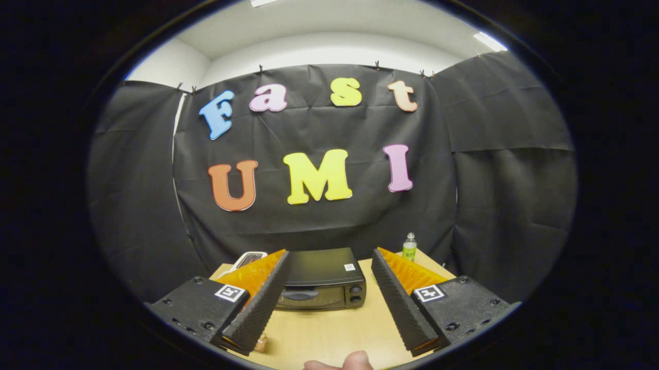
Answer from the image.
In camera coordinates, the small white sticker at pixel 349,267 has a depth of 47 centimetres.
From the lens, the black cloth wall at pixel 319,216 is about 87 centimetres away.
In this photo, of pixel 237,194 and the black oven at pixel 320,280, the one closer to the camera is the black oven at pixel 320,280.
Between the small white sticker at pixel 349,267 and the black cloth wall at pixel 319,216, the distance is 43 centimetres.
Pixel 277,103 sits 83 centimetres from the camera.
The black oven at pixel 320,280 and pixel 237,194 are 69 centimetres apart.
Measured point to point, pixel 464,158 and pixel 239,242 are 152 centimetres apart.
The z-distance from the camera to pixel 434,225 is 95 centimetres.
